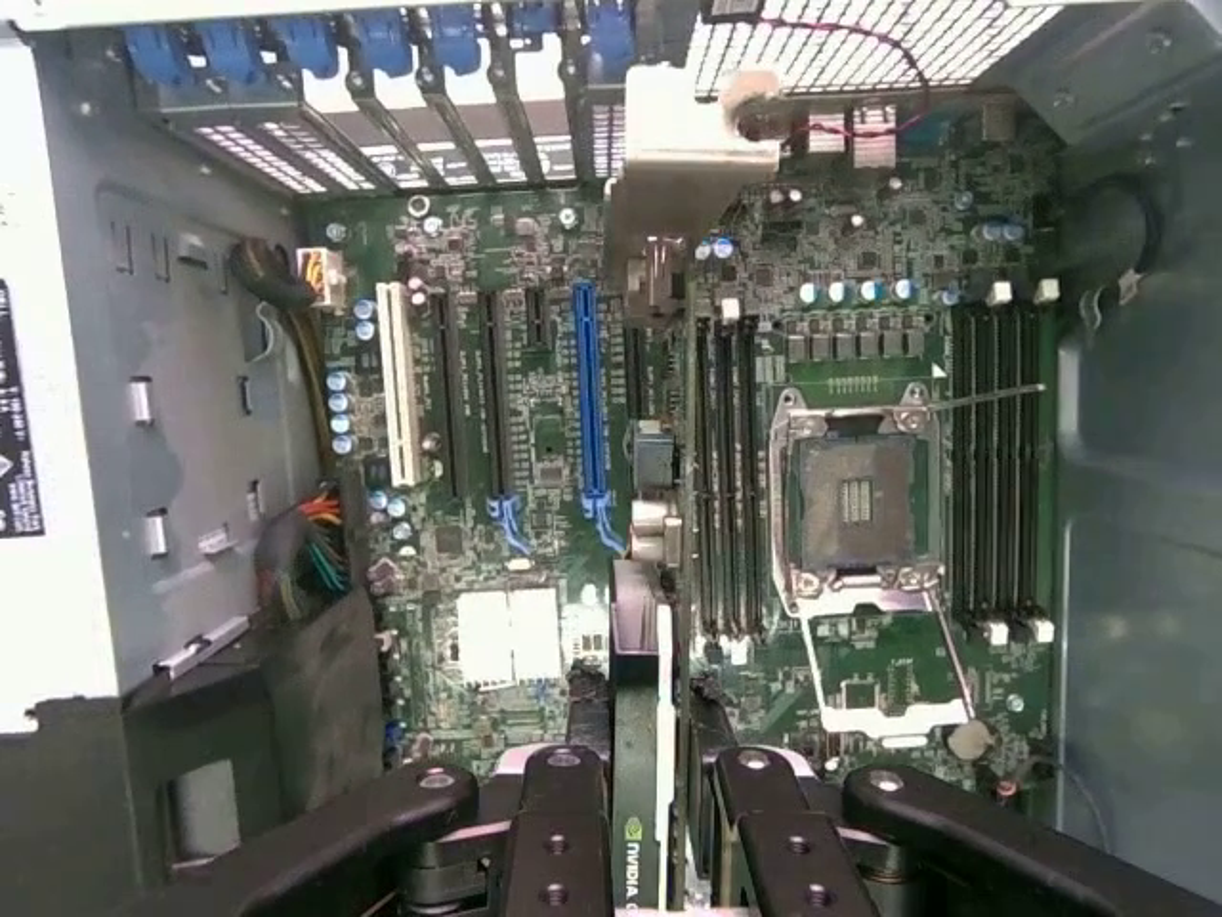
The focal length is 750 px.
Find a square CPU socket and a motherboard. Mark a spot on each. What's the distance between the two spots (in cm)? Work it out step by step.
Square CPU socket: pixel (850, 482), depth ≈ 33.4 cm
Motherboard: pixel (846, 392), depth ≈ 33.0 cm
Offset in the image plane ≈ 4.0 cm
Depth offset = 33.4 - 33.0 = 0.4 cm
Straight-line distance = sqrt(offset in the image plane^2 + depth offset^2) = sqrt(4.0^2 + 0.4^2) = 4.0 cm
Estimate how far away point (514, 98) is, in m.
0.22
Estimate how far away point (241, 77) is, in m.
0.20
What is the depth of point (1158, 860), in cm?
28.0
